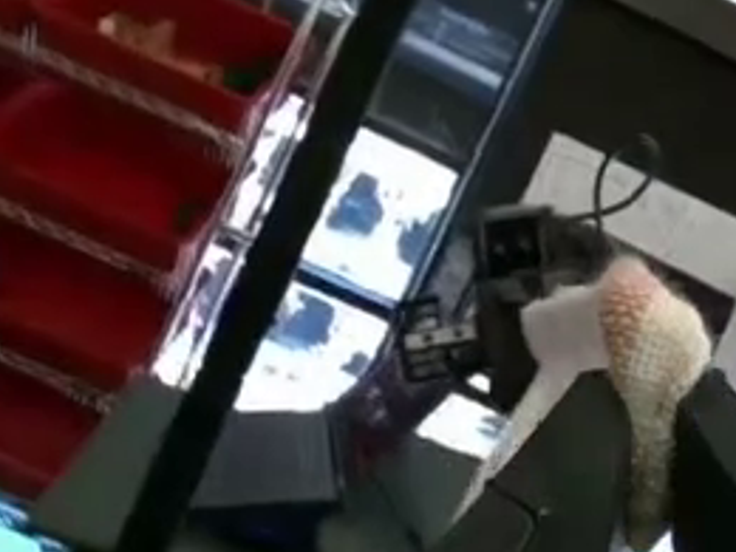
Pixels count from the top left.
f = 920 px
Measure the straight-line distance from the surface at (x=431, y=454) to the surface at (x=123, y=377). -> 1.17 meters
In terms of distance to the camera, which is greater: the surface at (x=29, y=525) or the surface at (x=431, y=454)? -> The surface at (x=431, y=454)
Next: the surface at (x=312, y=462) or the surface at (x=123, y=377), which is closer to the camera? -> The surface at (x=312, y=462)
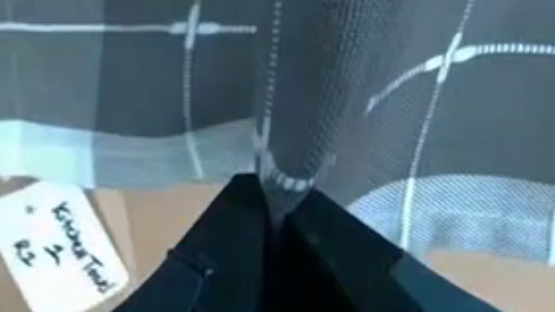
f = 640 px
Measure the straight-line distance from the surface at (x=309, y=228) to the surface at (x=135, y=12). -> 0.11 meters
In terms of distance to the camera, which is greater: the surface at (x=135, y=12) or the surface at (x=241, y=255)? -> The surface at (x=135, y=12)
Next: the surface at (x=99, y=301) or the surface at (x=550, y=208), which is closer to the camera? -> The surface at (x=550, y=208)
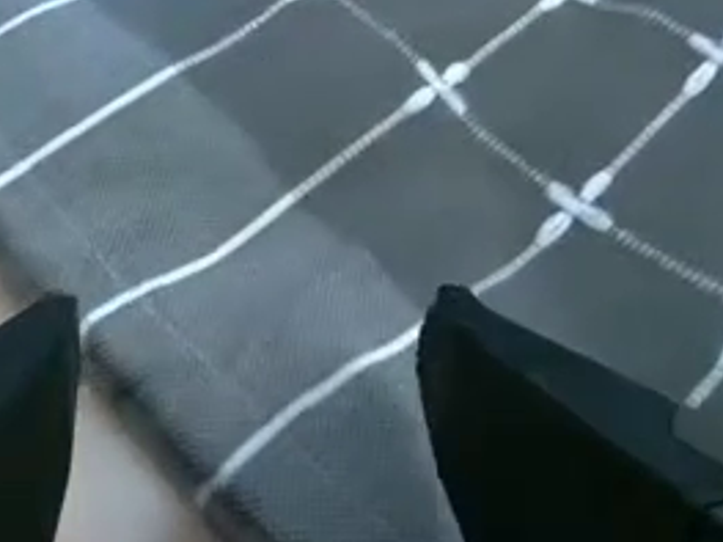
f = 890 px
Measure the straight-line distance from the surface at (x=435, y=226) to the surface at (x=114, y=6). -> 0.08 meters
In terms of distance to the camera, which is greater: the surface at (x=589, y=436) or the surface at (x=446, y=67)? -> The surface at (x=446, y=67)
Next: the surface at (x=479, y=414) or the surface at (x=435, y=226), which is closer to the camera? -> The surface at (x=479, y=414)
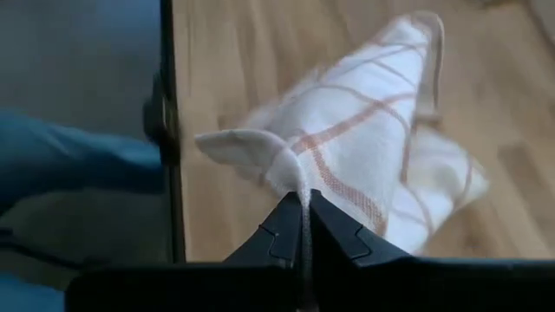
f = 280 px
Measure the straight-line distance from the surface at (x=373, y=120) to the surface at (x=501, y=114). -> 0.34 meters
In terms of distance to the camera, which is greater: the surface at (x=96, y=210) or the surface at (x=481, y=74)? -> The surface at (x=96, y=210)
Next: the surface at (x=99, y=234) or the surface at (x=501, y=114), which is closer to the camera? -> The surface at (x=501, y=114)
